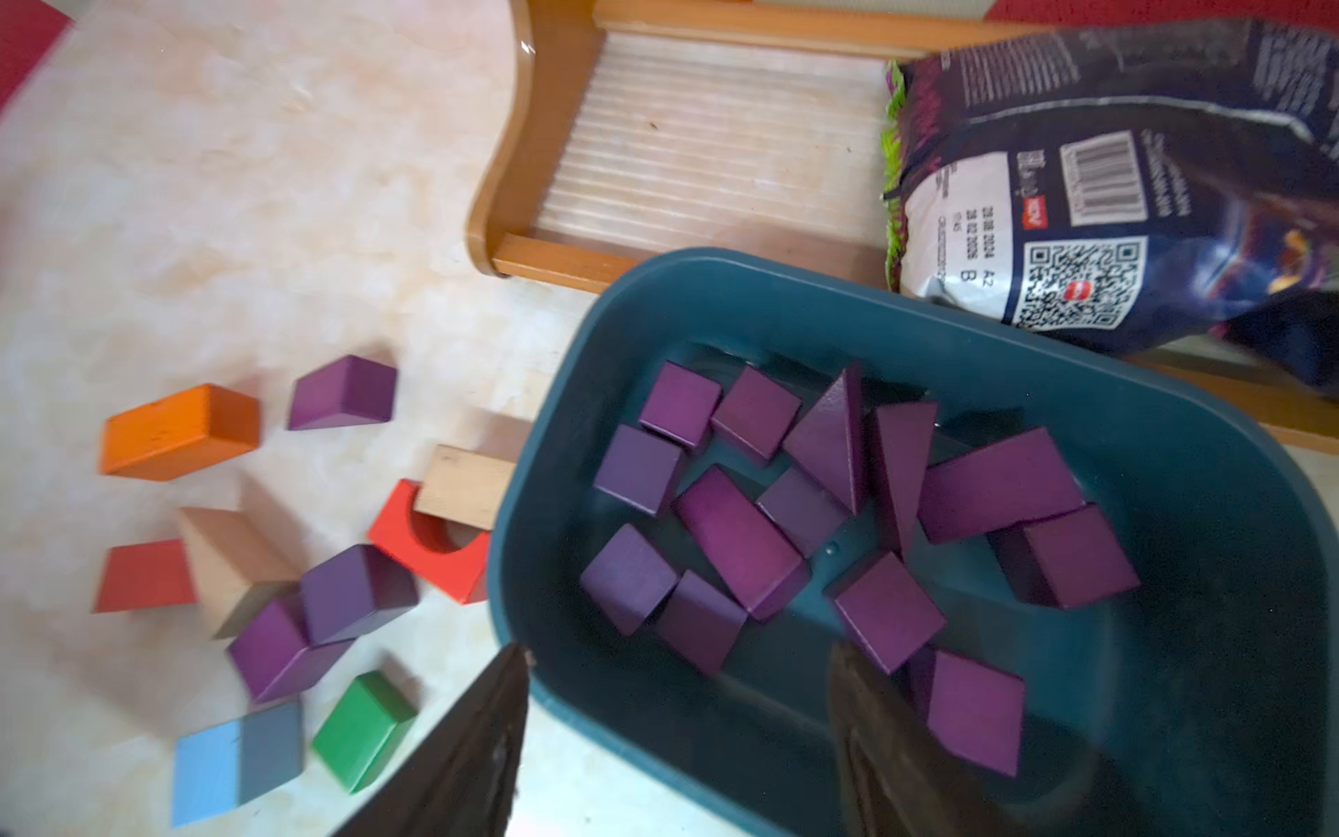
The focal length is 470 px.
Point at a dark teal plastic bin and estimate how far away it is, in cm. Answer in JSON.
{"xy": [1178, 730], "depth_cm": 15.4}
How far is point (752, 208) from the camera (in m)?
0.266
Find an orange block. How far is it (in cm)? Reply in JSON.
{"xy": [197, 428], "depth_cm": 23.5}
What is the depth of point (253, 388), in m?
0.273
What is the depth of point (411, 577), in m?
0.228
